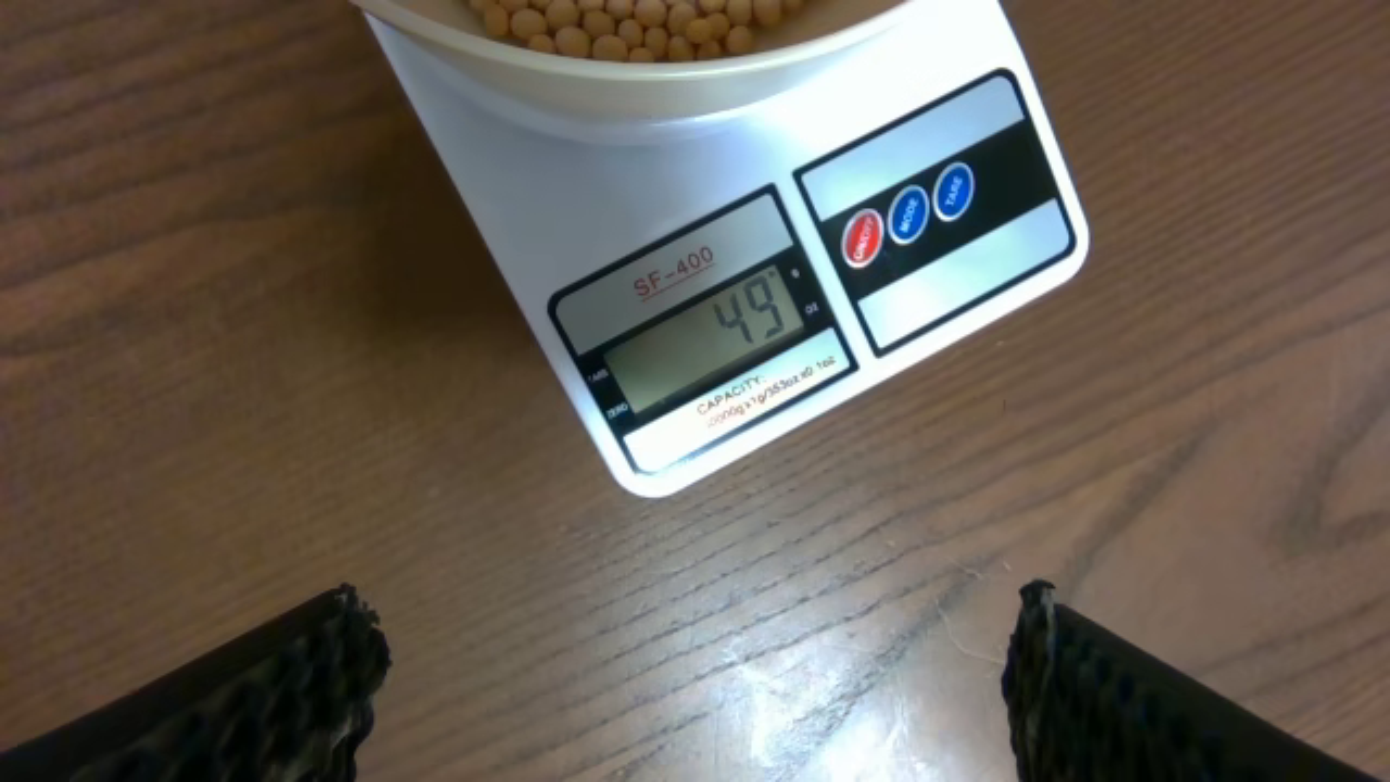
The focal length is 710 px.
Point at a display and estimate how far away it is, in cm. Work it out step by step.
Pixel: (746, 318)
Opposite edges: (617, 381), (789, 297)
Size in pixels = √((789 - 617)² + (381 - 297)²) = 191 px
Real size ≈ 5.1 cm
Distance from the camera = focal length · real size / size in pixels = 710 · 5.1 / 191 = 19.0 cm
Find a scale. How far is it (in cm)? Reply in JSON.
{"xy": [746, 261], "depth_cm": 18.7}
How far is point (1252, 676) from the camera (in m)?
0.229
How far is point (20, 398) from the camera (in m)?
0.185
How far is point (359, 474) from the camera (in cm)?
19.6
